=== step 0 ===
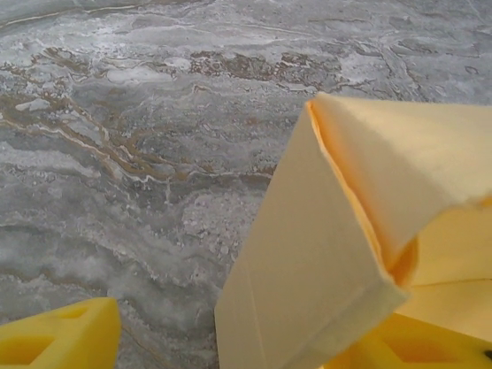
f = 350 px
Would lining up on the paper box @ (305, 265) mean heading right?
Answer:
yes
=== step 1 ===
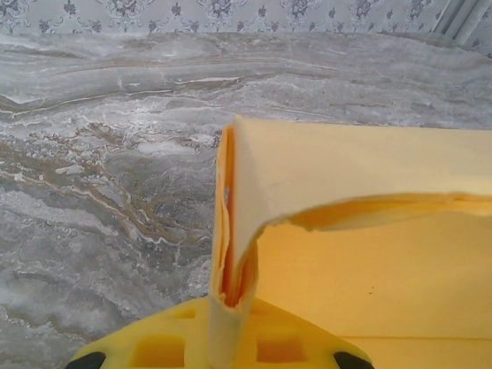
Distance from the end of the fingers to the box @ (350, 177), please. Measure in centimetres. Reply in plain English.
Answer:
The gap is 5 cm.
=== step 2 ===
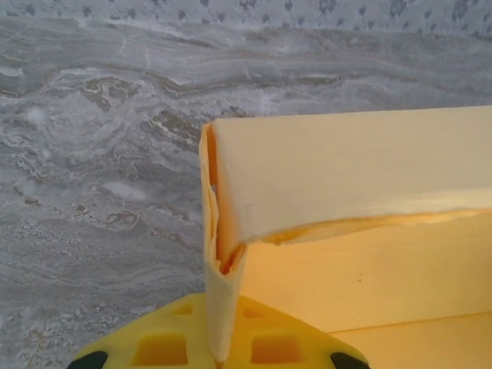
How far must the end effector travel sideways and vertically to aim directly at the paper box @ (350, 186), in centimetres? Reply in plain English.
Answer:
2 cm to the right and 5 cm up in the gripper's own frame.
